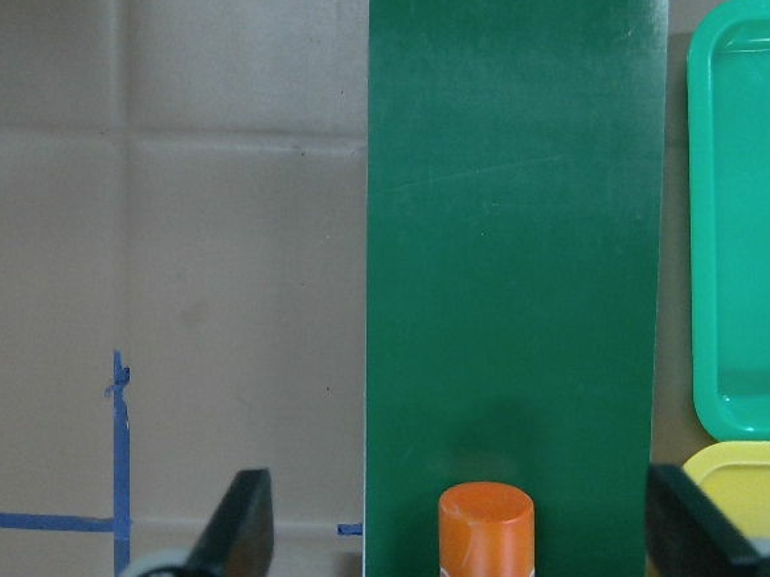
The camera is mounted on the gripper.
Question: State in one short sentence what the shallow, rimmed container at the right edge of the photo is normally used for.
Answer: It is normally used for holding or carrying items.

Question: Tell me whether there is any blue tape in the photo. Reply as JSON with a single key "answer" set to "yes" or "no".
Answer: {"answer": "yes"}

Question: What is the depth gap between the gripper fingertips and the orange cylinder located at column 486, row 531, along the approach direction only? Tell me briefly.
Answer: Roughly 10.8 cm.

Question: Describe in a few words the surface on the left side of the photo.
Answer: Creased beige surface with blue tape

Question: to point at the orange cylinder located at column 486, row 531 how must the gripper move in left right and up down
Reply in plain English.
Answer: Needs 2.1 cm right and 7.4 cm down to point at the orange cylinder located at column 486, row 531.

